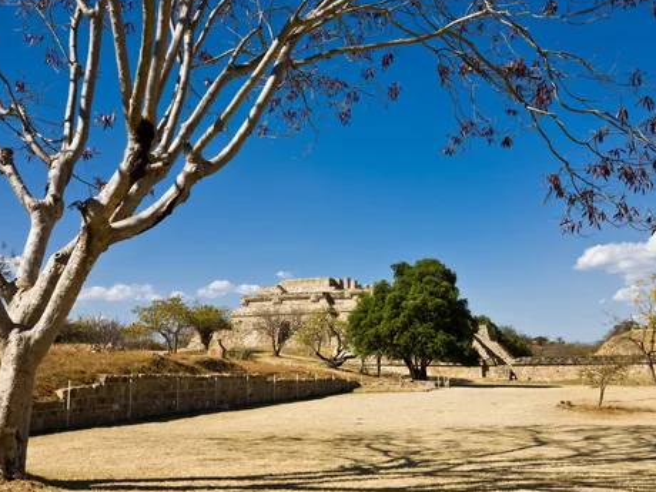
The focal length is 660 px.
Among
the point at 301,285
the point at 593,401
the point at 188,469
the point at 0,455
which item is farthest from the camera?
the point at 301,285

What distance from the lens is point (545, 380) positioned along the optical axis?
49.2 meters

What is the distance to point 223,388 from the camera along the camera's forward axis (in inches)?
876

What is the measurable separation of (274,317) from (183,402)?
3645 centimetres

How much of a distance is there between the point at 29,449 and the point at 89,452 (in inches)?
48.1

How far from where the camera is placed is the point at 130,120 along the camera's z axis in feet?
22.0

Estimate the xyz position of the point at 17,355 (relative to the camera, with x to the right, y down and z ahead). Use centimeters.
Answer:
(-315, 112, 685)

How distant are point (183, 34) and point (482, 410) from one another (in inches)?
659

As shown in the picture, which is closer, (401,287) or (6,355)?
(6,355)

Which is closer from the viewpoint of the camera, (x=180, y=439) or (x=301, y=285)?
(x=180, y=439)

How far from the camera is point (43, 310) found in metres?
7.24

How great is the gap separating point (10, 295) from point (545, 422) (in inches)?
521

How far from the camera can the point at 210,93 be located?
298 inches

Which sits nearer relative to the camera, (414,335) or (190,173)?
(190,173)

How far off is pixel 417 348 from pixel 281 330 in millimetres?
14441

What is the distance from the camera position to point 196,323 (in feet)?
152

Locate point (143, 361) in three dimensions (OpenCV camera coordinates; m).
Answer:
(-6.07, 3.81, 21.97)

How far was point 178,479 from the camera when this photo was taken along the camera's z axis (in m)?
7.83

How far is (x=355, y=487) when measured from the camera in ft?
23.8

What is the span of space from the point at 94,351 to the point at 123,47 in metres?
18.5

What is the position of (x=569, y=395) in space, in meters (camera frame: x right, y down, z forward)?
(10.40, 6.45, 27.83)

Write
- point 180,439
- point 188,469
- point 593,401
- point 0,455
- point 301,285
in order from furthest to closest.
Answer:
1. point 301,285
2. point 593,401
3. point 180,439
4. point 188,469
5. point 0,455

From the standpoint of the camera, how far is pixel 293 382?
27.3 metres
